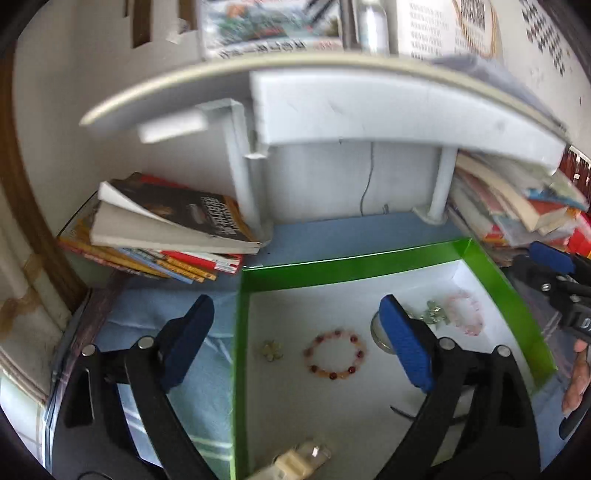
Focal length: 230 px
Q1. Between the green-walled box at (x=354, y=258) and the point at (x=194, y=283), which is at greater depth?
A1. It's the point at (x=194, y=283).

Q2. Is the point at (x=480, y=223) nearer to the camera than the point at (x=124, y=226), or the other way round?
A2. That's the point at (x=124, y=226).

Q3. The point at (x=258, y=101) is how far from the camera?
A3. Roughly 7 centimetres.

